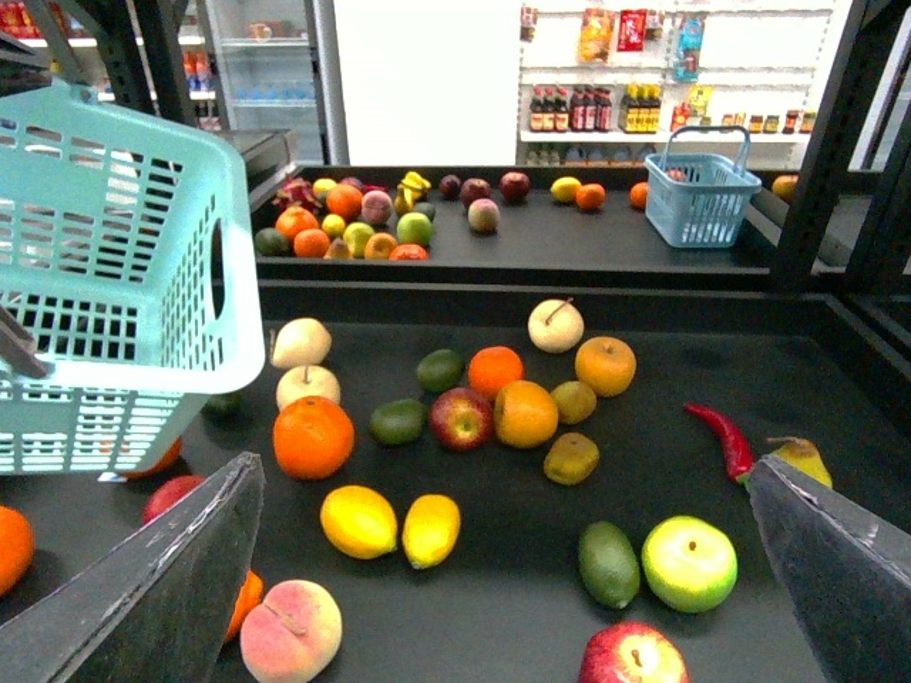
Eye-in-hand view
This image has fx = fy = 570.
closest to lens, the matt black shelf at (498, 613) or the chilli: the matt black shelf
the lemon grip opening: 5.9 cm
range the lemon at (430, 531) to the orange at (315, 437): 18.1 cm
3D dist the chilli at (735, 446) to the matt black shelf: 38.3 cm
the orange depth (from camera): 65.9 cm
